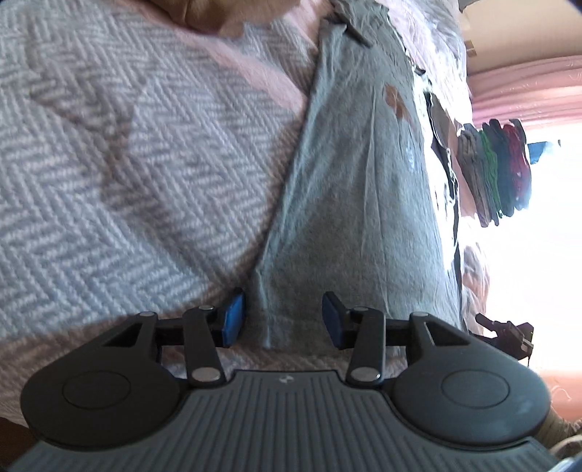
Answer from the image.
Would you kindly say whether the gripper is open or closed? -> The gripper is open, with a gap between its two fingers.
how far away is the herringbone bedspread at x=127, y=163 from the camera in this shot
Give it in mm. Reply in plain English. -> It's roughly 99 millimeters from the lens.
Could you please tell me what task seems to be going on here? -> Folding or arranging clothes
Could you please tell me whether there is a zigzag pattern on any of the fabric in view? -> Yes, the bedspread has a zigzag herringbone pattern.
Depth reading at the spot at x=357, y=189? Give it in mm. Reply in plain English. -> Around 210 millimeters.
